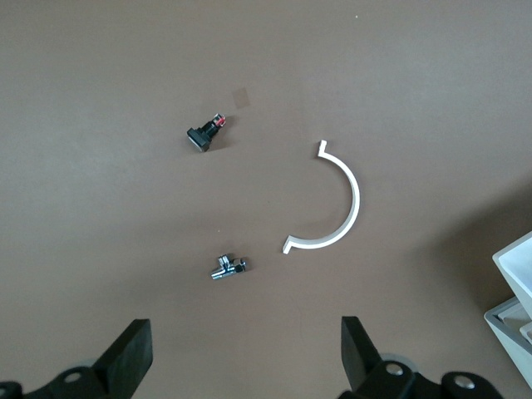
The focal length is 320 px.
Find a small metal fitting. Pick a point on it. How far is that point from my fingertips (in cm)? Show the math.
Where the fingertips would meet: at (248, 324), depth ≈ 16.4 cm
Small metal fitting: at (228, 268), depth ≈ 54.2 cm
Forward = object depth - fingertip depth = 54.2 - 16.4 = 37.8 cm
Right of the fingertips ≈ -5.8 cm
Down from the fingertips ≈ 4.7 cm
Straight-line distance = √(forward² + right² + down²) = √(37.8² + (-5.8)² + 4.7²) = 38.5 cm
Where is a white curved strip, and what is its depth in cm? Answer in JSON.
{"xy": [293, 241], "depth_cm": 53.1}
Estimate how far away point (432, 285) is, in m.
0.540
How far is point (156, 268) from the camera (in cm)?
56.5
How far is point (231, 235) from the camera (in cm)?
54.8
